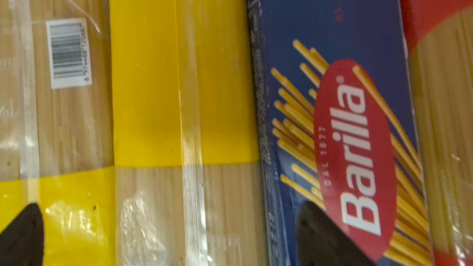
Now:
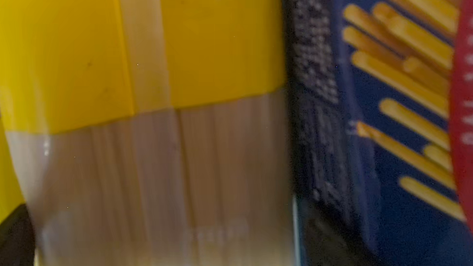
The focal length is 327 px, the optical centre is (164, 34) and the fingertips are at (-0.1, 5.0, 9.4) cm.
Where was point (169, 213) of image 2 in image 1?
[198, 221]
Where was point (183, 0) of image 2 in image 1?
[208, 112]
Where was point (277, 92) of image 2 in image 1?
[253, 163]
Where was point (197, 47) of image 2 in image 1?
[214, 134]
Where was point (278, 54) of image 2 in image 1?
[250, 142]
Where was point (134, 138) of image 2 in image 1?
[182, 176]
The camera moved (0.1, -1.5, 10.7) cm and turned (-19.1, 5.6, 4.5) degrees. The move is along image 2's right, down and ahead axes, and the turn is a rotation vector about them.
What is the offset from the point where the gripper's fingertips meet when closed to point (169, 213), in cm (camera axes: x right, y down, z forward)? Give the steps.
In image 1: (198, 221)
Lens distortion: small
Without the rotation = (198, 221) rotated by (19.1, -5.6, -4.5) degrees = (172, 93)
Parallax in y = 93 − 213 = -120 px
Pixels from centre = 93 − 34 = 59 px
Depth = (focal length × move down − pixels from centre × move ahead) ÷ parallax = (327 × (-1.5) − 59 × 10.7) ÷ (-120) = (-490.5 − 631.3) ÷ (-120) = -1121.8 ÷ (-120) = 9.3 cm
Right of the camera ≈ 0.1 cm
Down from the camera ≈ 4.8 cm
Offset = (right, down, depth) − fingertips = (0.1, 4.8, 9.3) − (-0.1, 5.0, 9.4) = (0.2, -0.2, -0.1) cm
Is that point where the fingertips would close? yes
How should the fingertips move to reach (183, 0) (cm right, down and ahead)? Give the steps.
In image 1: (208, 112)
Lens distortion: small
Without the rotation = (208, 112) rotated by (19.1, -5.6, -4.5) degrees = (176, -1)
Parallax in x = 176 − 183 = -7 px, too small to triangulate
Depth ≈ 7.9 cm
Right of the camera = (x − centre x) × depth ÷ focal length = (183 − 164) × 7.9 ÷ 327 = 0.5 cm
Down from the camera = (y − centre y) × depth ÷ focal length = (0 − 34) × 7.9 ÷ 327 = -0.8 cm
Offset = (right, down, depth) − fingertips = (0.5, -0.8, 7.9) − (-0.1, 5.0, 9.4) = (0.6, -5.8, -1.5) cm
Is that point where the fingertips would close? no
